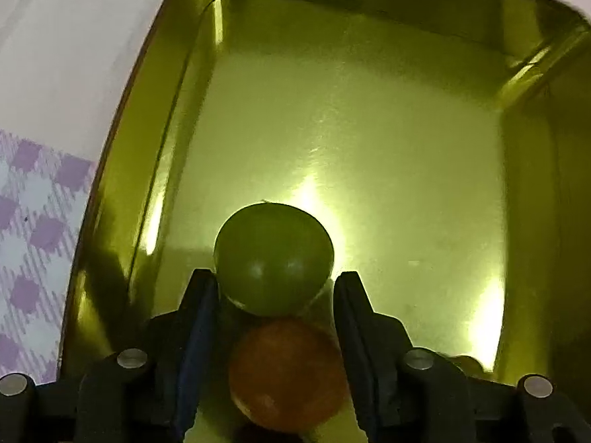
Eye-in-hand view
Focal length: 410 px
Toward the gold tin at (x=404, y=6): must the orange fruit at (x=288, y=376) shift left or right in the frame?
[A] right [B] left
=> [A]
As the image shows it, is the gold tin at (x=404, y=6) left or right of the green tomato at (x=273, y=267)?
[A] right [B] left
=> [A]
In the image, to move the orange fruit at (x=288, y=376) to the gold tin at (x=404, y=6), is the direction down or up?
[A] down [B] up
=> [B]
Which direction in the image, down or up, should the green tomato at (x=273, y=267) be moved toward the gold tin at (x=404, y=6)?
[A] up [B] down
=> [A]
